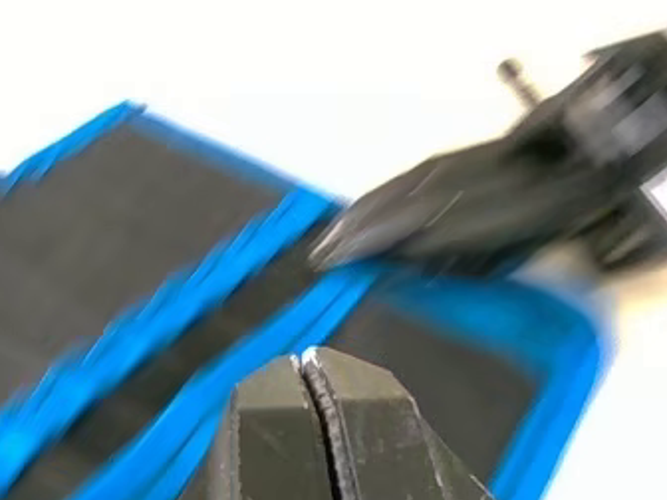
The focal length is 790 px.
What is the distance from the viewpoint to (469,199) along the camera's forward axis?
0.213 metres

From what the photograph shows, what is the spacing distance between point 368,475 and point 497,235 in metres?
0.149

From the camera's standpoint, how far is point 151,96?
0.932 feet

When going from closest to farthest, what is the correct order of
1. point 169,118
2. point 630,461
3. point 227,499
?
point 227,499 < point 630,461 < point 169,118

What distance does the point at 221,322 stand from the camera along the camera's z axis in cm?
18.8

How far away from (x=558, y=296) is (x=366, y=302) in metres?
0.057

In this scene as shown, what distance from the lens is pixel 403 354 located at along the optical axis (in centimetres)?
19.3

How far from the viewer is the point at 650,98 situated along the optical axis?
8.22 inches

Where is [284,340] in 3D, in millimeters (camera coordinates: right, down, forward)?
(-12, 22, 187)

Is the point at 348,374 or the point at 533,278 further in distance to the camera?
the point at 533,278

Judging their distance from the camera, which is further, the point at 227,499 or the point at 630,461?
the point at 630,461

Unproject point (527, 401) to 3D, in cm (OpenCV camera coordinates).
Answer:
(4.5, 3.6, 19.0)

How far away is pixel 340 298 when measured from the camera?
20.3 centimetres

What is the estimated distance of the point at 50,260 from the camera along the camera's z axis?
198mm

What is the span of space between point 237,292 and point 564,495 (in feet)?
0.291

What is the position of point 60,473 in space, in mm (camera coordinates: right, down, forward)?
(-53, 43, 144)

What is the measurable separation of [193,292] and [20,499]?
2.78 inches

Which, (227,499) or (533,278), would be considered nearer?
(227,499)

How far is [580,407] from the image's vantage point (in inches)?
7.58

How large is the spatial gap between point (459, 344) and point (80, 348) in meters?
0.093

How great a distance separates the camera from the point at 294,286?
203mm

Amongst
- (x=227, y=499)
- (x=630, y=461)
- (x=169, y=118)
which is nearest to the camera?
(x=227, y=499)
